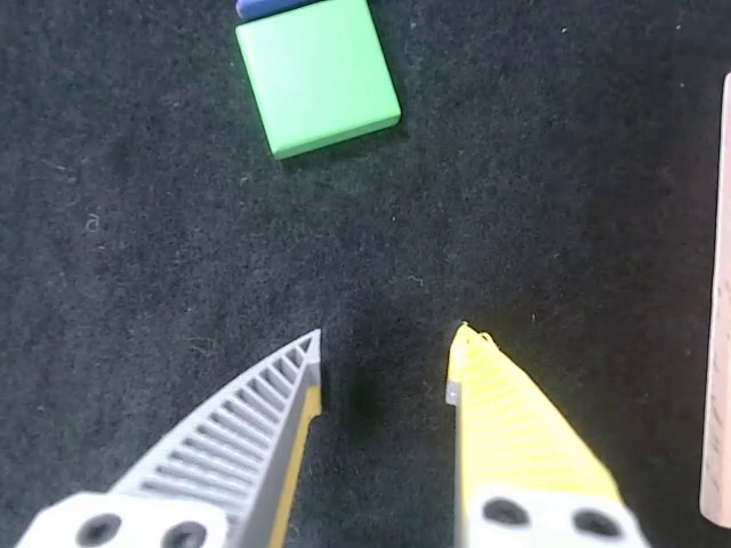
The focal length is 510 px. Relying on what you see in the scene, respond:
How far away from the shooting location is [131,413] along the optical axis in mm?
155

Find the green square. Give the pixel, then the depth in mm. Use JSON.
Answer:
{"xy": [316, 77], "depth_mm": 148}

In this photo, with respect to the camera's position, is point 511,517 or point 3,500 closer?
point 511,517

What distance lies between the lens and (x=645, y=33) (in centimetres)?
15.7

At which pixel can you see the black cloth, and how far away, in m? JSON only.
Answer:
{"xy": [571, 171], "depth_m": 0.155}

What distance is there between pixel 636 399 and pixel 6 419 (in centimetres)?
18.8

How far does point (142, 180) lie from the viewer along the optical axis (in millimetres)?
160

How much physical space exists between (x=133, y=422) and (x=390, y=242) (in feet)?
0.308

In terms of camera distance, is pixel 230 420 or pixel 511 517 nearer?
pixel 511 517

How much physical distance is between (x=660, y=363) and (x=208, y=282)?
5.34 inches

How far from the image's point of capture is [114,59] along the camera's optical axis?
16.3 centimetres

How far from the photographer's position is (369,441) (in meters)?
0.152

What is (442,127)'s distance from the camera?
15.7cm

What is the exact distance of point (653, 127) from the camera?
0.155m

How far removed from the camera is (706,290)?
15.1cm

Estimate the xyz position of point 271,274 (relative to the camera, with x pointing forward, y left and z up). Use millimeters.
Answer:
(156, 28, -1)

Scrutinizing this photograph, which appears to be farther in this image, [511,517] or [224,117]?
[224,117]

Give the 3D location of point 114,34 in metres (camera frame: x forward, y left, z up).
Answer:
(0.164, 0.079, 0.075)
